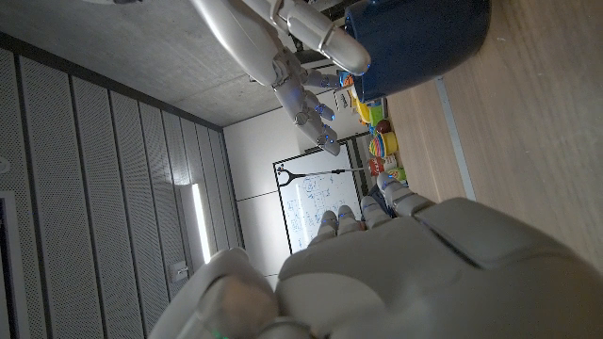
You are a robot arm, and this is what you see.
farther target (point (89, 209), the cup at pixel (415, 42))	point (89, 209)
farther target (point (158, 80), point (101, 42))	point (158, 80)
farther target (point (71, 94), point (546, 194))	point (71, 94)
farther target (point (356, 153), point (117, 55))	point (356, 153)
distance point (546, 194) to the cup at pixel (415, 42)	14.4 cm
